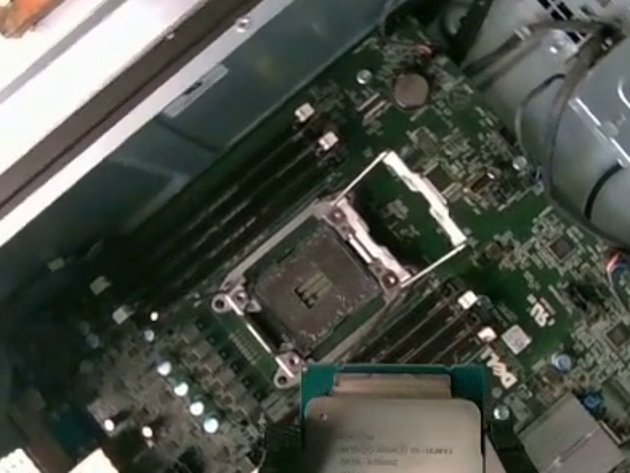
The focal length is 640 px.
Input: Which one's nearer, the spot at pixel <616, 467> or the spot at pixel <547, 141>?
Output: spot at pixel <547, 141>
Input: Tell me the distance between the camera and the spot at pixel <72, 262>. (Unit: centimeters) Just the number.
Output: 34.4
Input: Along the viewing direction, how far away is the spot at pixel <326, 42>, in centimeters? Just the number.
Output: 32.3
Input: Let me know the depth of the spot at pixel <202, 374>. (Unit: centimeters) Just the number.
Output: 36.9
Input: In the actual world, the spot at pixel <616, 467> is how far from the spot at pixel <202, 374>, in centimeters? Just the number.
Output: 23.8
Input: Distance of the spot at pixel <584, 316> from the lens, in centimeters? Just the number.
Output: 35.2
